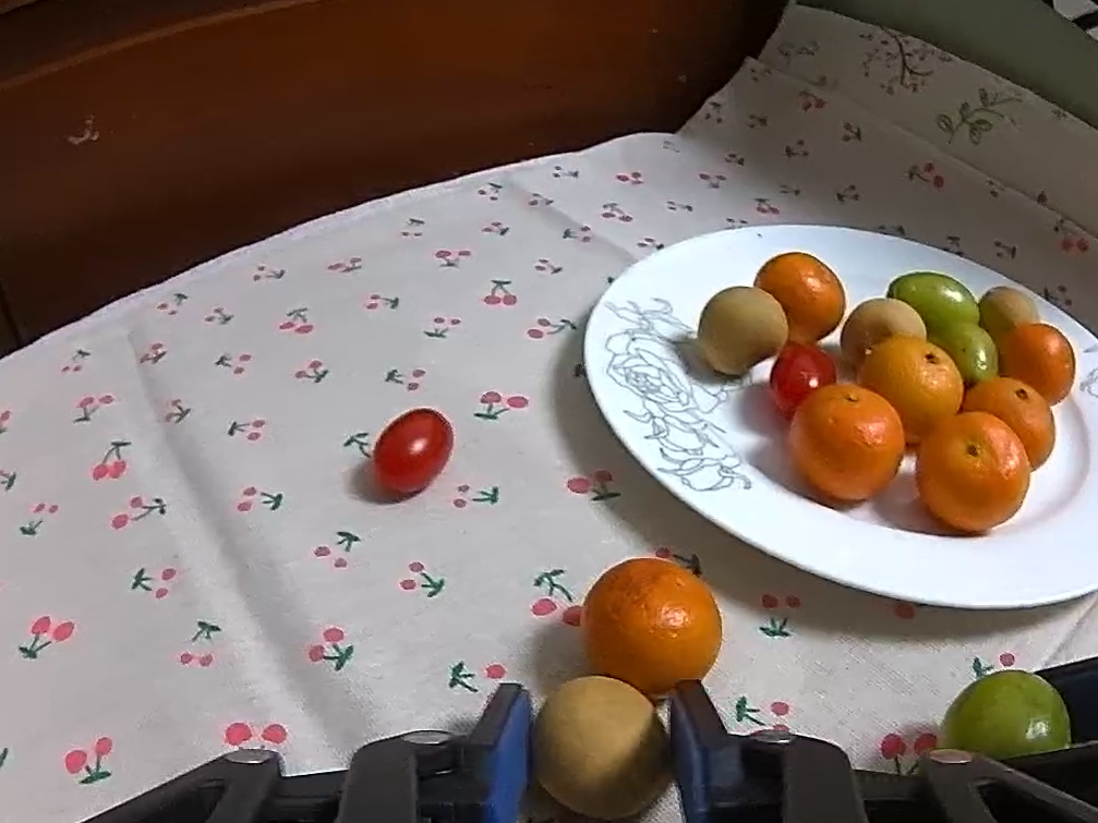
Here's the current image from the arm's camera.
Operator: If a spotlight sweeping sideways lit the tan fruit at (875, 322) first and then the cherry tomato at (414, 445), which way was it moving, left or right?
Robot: Left.
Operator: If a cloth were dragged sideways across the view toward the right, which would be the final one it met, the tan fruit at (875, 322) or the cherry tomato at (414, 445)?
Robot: The tan fruit.
